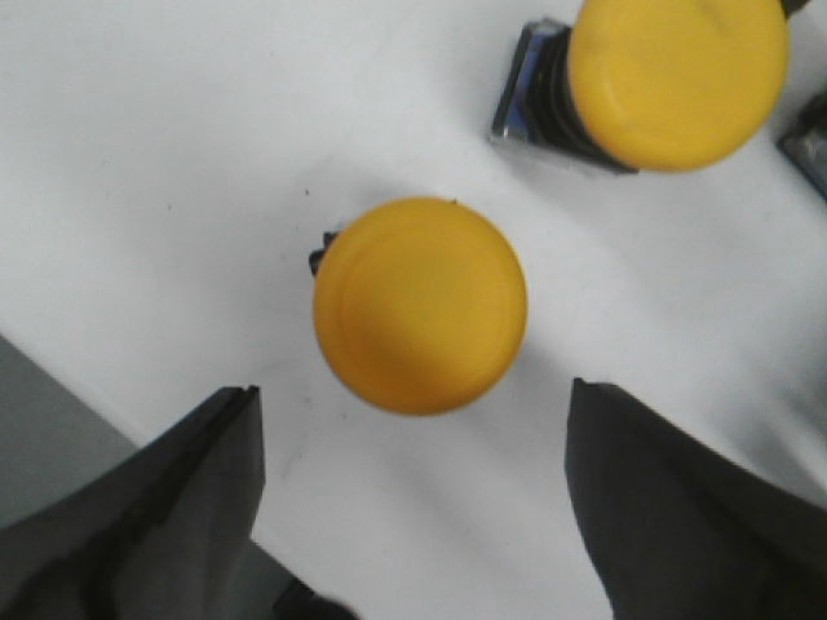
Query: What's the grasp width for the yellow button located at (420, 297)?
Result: Roughly 3.7 centimeters
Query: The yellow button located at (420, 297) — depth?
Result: Roughly 10.9 centimeters
